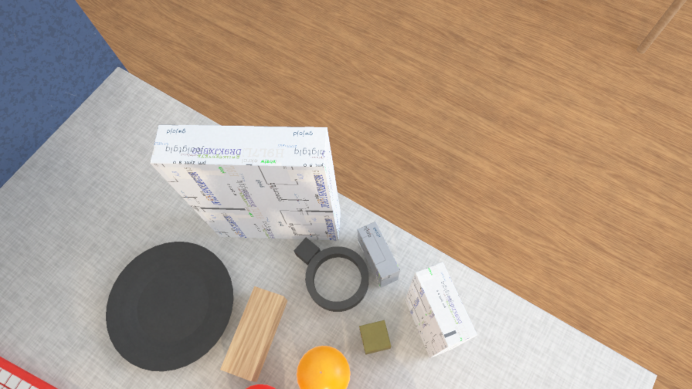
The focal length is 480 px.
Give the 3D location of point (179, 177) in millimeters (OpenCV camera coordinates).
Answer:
(-203, -20, 585)

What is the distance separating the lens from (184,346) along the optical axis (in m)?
0.731

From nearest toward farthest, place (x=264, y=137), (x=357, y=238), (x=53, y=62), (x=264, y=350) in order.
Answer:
1. (x=264, y=137)
2. (x=264, y=350)
3. (x=357, y=238)
4. (x=53, y=62)

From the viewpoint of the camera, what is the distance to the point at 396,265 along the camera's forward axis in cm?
70.7

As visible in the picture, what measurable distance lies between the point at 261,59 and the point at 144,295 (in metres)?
1.134

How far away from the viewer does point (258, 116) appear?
1.613 meters

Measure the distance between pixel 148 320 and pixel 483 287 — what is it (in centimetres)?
53.1

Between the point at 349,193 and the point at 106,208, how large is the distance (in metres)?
0.783

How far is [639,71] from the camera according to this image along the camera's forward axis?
1615mm

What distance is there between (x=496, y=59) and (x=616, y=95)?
40.5 cm

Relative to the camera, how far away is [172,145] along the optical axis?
55.7 centimetres

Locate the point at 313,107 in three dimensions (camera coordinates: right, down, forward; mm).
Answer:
(-108, -294, 1617)

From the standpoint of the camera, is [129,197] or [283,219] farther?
[129,197]

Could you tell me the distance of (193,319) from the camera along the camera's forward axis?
75.2 cm

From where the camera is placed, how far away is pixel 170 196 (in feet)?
2.756

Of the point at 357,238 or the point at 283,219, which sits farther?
the point at 357,238

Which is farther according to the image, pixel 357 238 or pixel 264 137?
pixel 357 238

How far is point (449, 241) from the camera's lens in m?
1.416

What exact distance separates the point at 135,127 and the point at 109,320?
358 millimetres

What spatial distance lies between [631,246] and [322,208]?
1.133 metres

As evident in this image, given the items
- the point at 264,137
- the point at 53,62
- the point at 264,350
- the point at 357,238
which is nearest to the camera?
the point at 264,137

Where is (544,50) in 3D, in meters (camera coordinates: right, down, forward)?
(0.692, -0.501, 1.665)

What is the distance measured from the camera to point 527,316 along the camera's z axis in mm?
735
